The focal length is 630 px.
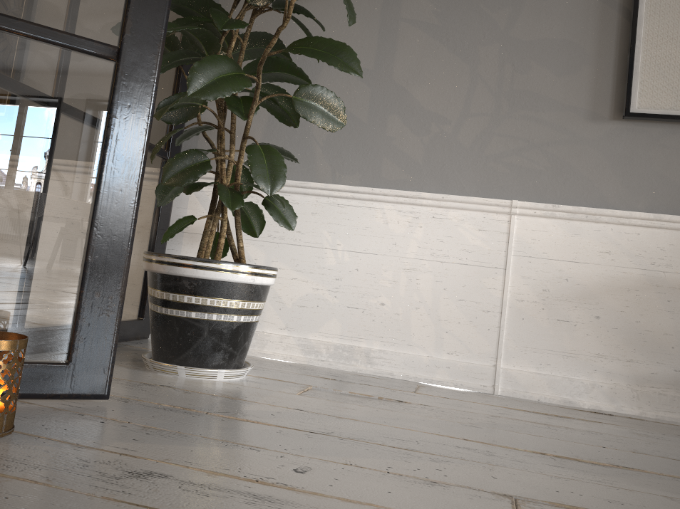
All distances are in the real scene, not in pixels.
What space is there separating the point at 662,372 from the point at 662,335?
11 cm

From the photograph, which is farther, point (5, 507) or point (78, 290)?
point (78, 290)

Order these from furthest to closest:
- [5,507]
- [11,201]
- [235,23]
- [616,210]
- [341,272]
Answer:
[341,272], [616,210], [235,23], [11,201], [5,507]

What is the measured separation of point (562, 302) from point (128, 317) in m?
1.38

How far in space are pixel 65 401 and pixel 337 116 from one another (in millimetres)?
934

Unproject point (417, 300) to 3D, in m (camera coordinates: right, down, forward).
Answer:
(0.25, 0.15, 2.03)

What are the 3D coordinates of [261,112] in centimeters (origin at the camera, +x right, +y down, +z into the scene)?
(-28, -50, 219)

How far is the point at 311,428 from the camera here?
122 centimetres

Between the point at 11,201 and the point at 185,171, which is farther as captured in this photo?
the point at 185,171

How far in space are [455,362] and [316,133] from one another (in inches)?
34.9

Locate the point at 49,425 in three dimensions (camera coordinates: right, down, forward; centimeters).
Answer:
(-46, 27, 102)

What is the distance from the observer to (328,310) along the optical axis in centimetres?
209

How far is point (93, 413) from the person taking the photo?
3.69ft

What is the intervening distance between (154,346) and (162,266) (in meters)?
0.22

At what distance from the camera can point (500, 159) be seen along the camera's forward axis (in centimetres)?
201

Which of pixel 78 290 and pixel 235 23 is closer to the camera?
pixel 78 290

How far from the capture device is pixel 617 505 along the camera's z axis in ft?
3.21

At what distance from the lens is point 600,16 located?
77.5 inches

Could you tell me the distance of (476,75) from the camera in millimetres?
2040

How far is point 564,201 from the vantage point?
196cm

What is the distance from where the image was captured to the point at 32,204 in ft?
3.68

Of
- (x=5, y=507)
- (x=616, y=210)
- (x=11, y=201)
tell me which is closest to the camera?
(x=5, y=507)

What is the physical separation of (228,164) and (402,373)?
0.85 meters
